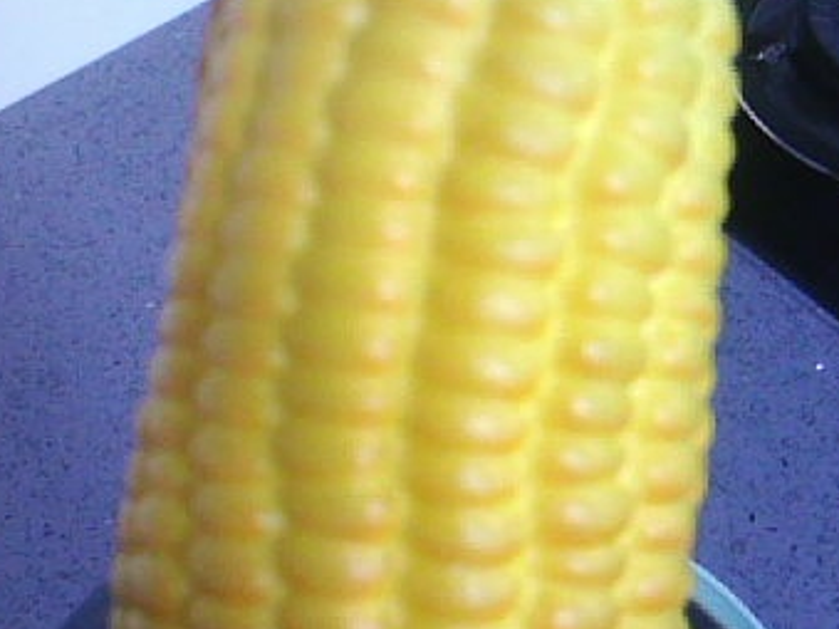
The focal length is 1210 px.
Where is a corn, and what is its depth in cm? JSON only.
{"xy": [409, 516], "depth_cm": 8.2}
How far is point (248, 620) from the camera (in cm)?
8.3
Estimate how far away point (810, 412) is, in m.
0.544
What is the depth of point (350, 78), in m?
0.082
